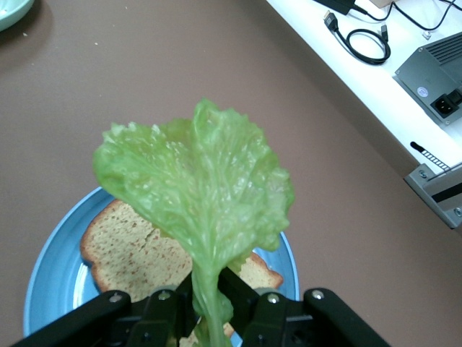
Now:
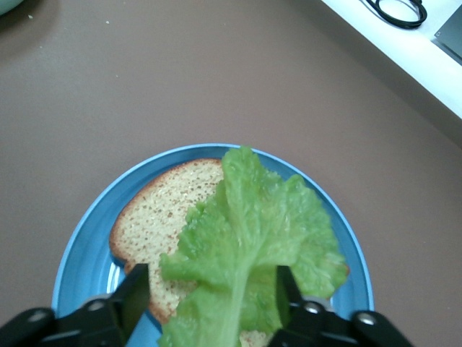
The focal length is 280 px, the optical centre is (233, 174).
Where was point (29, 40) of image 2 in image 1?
[22, 56]
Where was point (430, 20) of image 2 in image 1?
[393, 58]
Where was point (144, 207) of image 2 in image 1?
[113, 217]
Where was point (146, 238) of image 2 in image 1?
[111, 244]
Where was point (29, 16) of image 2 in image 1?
[24, 34]
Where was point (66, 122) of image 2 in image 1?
[51, 136]
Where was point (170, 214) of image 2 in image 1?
[135, 224]
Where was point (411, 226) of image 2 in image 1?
[348, 245]
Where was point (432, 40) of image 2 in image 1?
[393, 77]
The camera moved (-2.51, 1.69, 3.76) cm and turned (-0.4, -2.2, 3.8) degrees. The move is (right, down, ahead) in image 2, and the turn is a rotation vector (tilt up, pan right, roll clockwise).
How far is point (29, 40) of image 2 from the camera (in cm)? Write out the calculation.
Same point in image 1: (22, 56)
Lens distortion: small
Without the rotation = (22, 56) rotated by (0.4, 2.2, -3.8) degrees = (31, 71)
Parallax in y = 71 - 40 = 31 px
Pixels from centre = 71 - 174 = -103 px
Depth = (focal length × move down - pixels from centre × move ahead) / parallax = (280 × 1.69 - (-103) × 3.76) / 31 = (473.2 - (-387.28)) / 31 = 860.48 / 31 = 27.8 cm
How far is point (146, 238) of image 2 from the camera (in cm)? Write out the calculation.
Same point in image 1: (111, 244)
Lens distortion: small
Without the rotation = (111, 244) rotated by (0.4, 2.2, -3.8) degrees = (129, 248)
Parallax in x = 129 - 146 = -17 px
Pixels from centre = 129 - 233 = -104 px
Depth = (focal length × move right - pixels from centre × move ahead) / parallax = (280 × (-2.51) - (-104) × 3.76) / (-17) = (-702.8 - (-391.04)) / (-17) = -311.76 / (-17) = 18.3 cm
